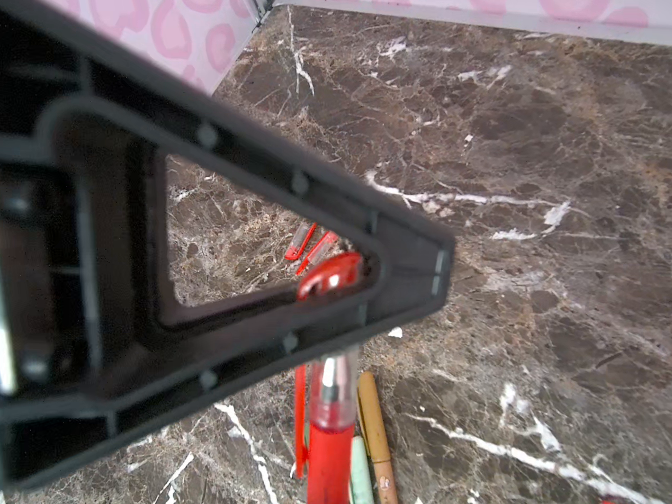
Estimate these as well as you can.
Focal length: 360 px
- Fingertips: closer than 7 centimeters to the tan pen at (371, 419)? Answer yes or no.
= No
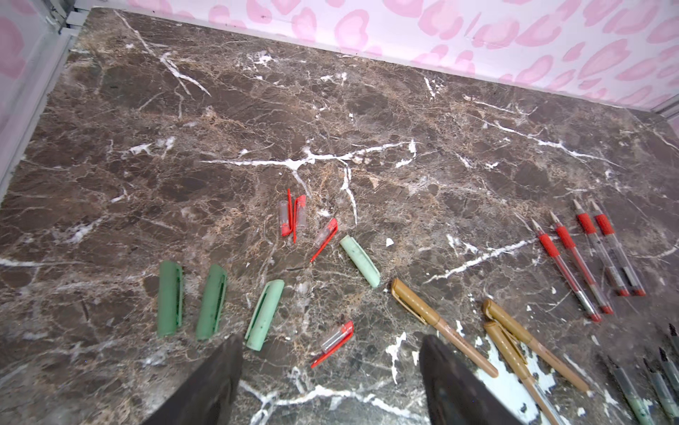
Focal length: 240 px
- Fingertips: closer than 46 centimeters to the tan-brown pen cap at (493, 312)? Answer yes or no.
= Yes
